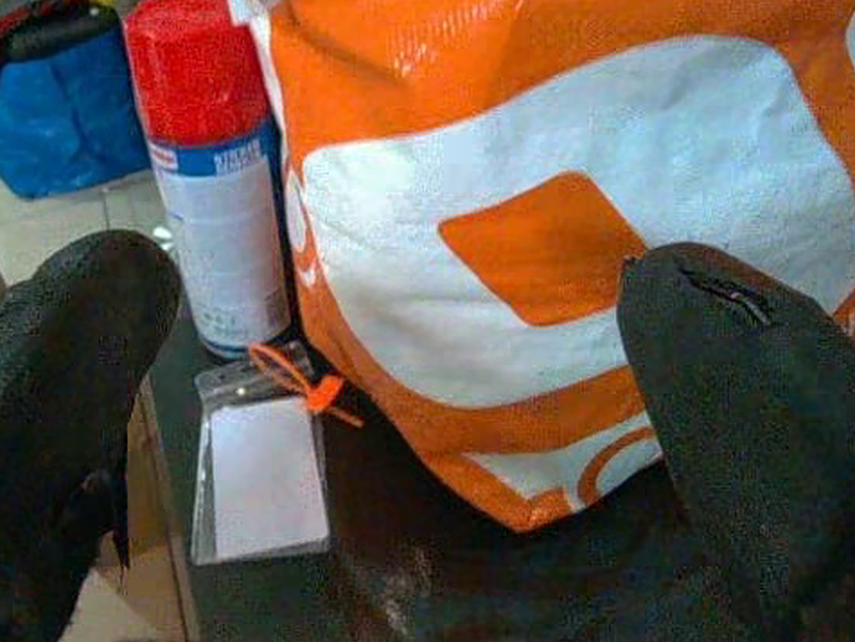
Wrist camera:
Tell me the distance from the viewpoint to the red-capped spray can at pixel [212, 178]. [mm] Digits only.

338

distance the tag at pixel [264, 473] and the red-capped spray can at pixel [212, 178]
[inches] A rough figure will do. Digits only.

6

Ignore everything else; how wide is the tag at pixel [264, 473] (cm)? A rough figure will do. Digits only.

6

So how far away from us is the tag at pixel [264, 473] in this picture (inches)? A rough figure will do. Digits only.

14

